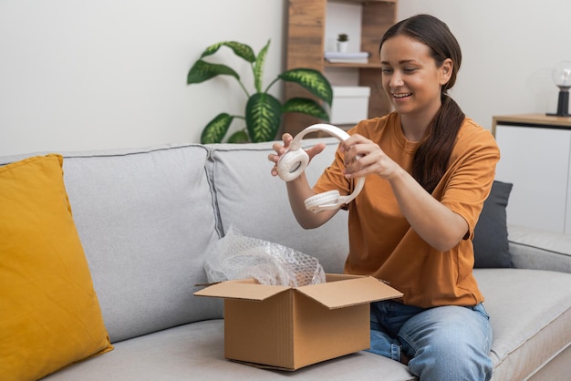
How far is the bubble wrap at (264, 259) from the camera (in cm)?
169.9
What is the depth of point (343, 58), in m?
4.23
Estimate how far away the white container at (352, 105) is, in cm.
422.3
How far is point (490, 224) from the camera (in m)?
2.39
